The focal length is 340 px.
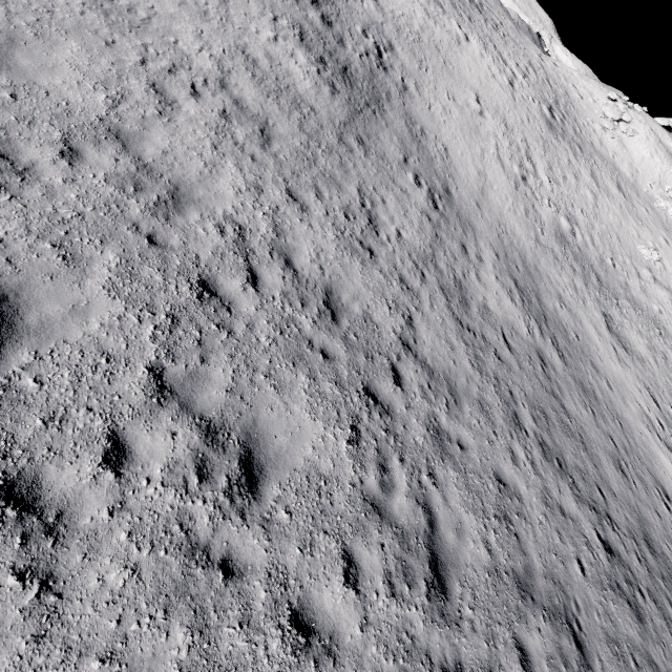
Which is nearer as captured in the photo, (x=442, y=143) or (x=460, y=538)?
(x=460, y=538)

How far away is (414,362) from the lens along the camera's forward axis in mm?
8844

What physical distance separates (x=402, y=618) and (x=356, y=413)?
3509 mm

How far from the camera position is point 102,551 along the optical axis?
4.20 m

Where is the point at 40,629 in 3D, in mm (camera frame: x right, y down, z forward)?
(-3228, 3205, 3670)

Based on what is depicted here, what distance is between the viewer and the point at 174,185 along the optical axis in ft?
24.4

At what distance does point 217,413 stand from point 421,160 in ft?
44.7

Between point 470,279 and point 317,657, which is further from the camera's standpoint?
point 470,279

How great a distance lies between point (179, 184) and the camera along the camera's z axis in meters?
7.51

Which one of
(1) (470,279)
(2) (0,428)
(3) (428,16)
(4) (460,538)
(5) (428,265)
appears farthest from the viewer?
(3) (428,16)

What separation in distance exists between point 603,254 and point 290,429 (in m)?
24.7

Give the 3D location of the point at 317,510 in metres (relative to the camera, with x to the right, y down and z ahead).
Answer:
(-0.31, 2.99, 5.75)

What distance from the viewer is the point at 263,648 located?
4.54 meters

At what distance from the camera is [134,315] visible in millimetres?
5723

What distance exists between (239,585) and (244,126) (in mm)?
10613

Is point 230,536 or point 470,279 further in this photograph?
point 470,279

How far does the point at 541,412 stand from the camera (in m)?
10.9

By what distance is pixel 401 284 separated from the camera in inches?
398

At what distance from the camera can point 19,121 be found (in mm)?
6258

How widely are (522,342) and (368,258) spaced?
699 centimetres

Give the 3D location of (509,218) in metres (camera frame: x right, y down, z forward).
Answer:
(8.78, -5.92, 16.98)

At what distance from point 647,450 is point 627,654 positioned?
342 inches

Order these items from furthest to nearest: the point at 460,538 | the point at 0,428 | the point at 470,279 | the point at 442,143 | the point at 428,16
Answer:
the point at 428,16, the point at 442,143, the point at 470,279, the point at 460,538, the point at 0,428
